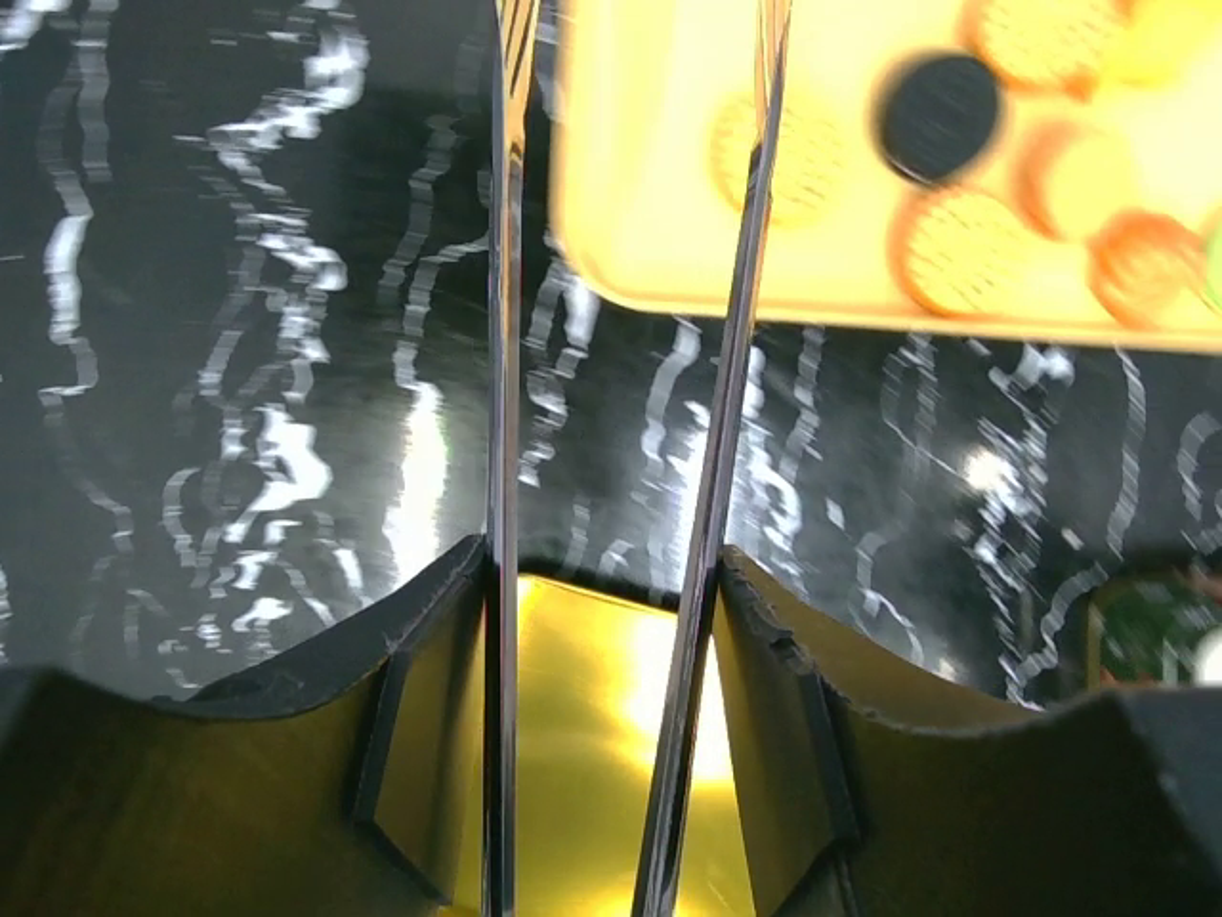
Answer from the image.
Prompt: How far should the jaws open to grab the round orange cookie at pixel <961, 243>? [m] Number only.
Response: 0.050

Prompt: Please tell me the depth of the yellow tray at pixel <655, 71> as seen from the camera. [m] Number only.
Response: 0.278

